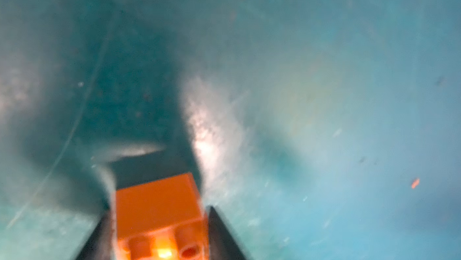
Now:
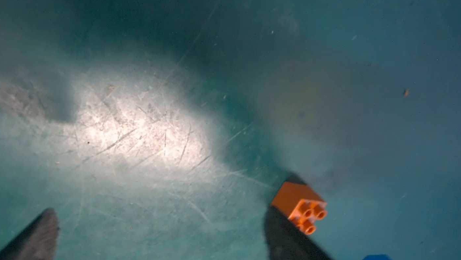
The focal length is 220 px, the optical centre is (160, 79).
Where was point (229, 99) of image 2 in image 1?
hidden
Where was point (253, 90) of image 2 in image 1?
hidden
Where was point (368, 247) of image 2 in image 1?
out of view
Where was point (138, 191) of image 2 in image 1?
out of view
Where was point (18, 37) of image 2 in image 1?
out of view
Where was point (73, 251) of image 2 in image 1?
out of view
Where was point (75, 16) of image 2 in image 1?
out of view
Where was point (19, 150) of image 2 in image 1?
out of view
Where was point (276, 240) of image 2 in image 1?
on the gripper
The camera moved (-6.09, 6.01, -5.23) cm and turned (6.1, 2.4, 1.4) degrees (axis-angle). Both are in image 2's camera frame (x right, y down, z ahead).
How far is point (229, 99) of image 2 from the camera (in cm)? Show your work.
In image 1: hidden, so can't triangulate
Depth by eye ≈ 14.4 cm
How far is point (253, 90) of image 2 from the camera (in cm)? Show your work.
In image 1: hidden, so can't triangulate
Depth by eye ≈ 14.6 cm
